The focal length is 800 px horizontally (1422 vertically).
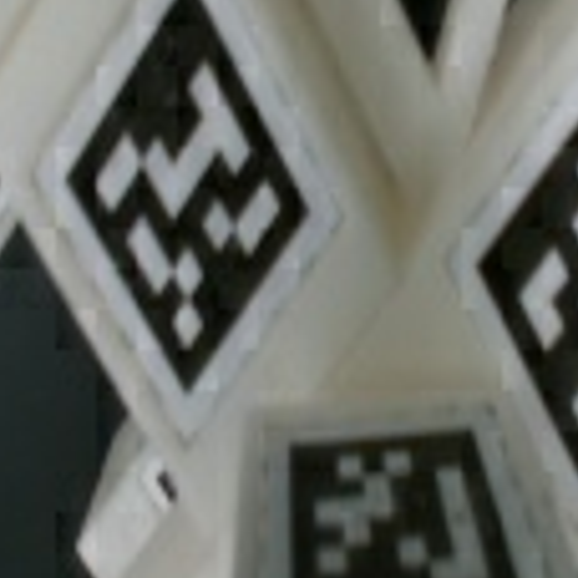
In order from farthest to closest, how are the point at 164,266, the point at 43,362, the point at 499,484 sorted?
the point at 43,362
the point at 164,266
the point at 499,484

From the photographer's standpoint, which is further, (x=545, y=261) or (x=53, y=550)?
(x=53, y=550)

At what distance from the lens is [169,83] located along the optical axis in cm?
9.2

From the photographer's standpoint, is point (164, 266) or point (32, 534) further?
point (32, 534)

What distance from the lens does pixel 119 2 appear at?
0.298 ft

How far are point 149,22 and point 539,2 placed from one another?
0.05 metres

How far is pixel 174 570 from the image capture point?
0.363ft

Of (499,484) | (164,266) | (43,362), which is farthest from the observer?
(43,362)

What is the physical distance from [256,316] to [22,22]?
3.2 centimetres

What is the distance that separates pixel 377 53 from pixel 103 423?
0.419ft

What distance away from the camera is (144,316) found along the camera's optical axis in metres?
0.10

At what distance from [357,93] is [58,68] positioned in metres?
0.04

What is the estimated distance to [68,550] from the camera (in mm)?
213

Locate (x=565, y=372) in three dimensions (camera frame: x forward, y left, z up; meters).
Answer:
(0.092, -0.033, -0.006)

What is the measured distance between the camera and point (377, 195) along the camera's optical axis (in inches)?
3.73

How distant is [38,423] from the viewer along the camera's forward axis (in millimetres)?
207

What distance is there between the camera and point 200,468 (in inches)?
3.95

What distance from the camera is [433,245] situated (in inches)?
3.63

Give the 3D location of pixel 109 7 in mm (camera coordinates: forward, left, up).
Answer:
(91, 20, 18)

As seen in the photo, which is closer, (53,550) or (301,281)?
(301,281)

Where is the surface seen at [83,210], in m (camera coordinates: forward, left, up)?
(0.096, 0.024, 0.005)

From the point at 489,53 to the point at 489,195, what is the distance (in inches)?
0.47
